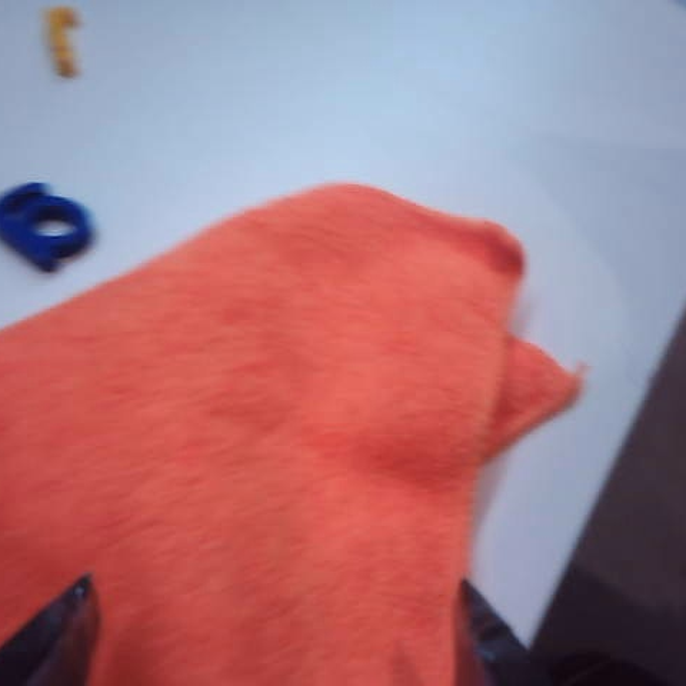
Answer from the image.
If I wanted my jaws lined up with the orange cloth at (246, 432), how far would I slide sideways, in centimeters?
1.1 centimeters left.

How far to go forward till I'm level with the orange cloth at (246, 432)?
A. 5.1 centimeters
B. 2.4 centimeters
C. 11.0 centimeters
A

